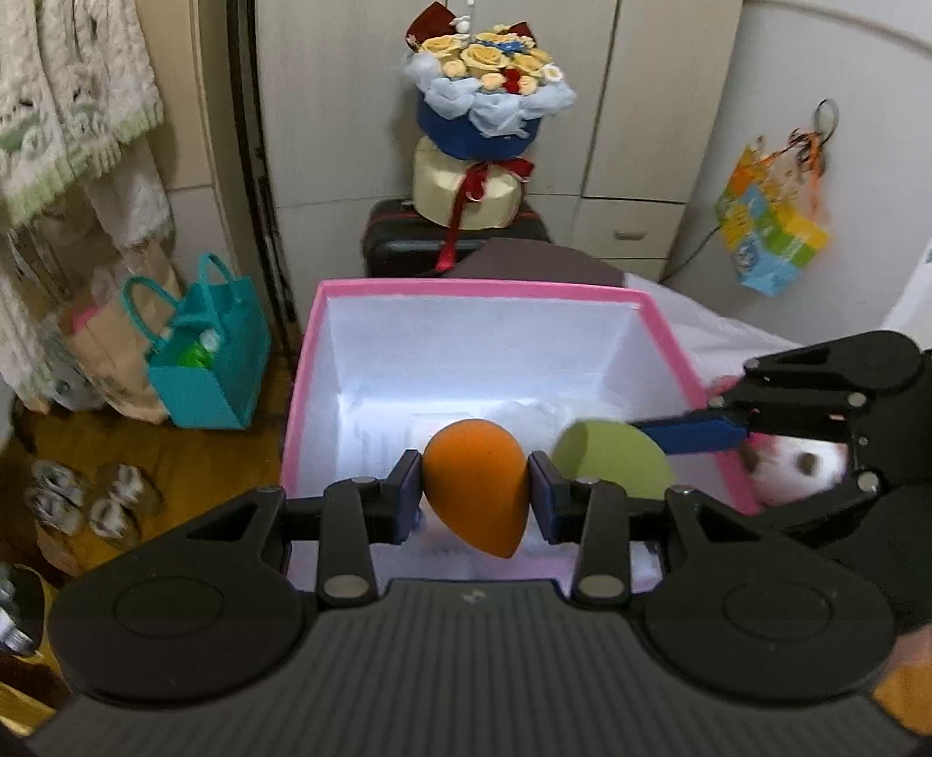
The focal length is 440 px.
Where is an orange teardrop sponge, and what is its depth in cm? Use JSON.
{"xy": [473, 469], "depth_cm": 13.5}
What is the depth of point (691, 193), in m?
1.068
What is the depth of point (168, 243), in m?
0.890
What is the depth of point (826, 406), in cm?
11.9
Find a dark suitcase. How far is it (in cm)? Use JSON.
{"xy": [402, 243], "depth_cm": 74.9}
